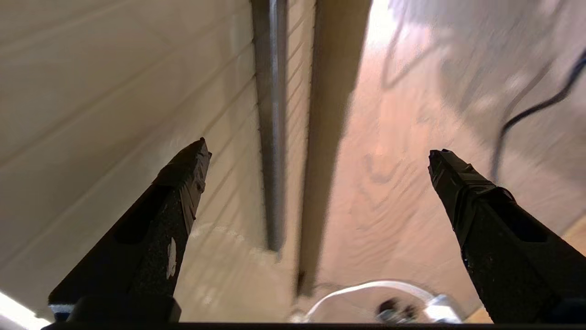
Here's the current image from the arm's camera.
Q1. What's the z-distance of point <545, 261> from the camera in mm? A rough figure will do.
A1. roughly 76 millimeters

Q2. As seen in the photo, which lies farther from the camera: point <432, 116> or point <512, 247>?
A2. point <432, 116>

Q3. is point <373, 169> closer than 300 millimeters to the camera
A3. no

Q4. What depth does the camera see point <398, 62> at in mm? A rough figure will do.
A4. roughly 416 millimeters

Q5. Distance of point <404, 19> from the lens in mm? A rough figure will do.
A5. roughly 378 millimeters

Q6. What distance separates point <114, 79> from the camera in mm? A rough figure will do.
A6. roughly 98 millimeters

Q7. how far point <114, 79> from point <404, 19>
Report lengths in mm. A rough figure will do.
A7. roughly 377 millimeters

